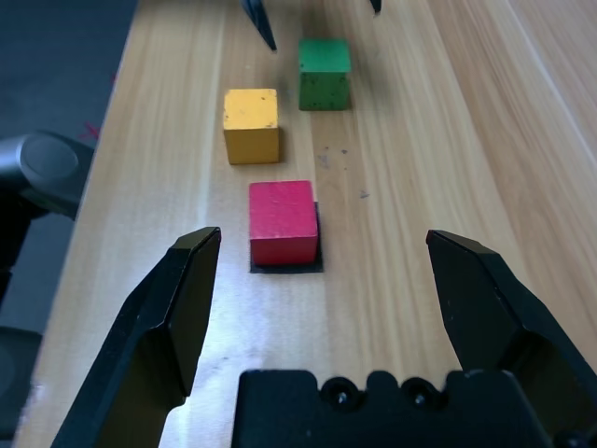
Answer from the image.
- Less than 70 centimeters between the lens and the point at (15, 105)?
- No
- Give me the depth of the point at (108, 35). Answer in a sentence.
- It's 156.2 centimeters away.
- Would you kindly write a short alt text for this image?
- Black gripper jaws open toward colored blocks on a wooden tabletop.
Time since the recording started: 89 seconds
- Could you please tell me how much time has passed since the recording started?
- 89 seconds have passed since the recording started.
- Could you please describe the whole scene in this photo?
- Three small blocks, one red, one yellow and one green, sit on a light wooden surface, with the red one resting on a dark square patch. Black gripper jaws frame the lower part of the view, and the dark tips of something else show at the top edge. A dark grey area and some black equipment can be seen off to the left.
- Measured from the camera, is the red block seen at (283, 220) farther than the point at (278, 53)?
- No
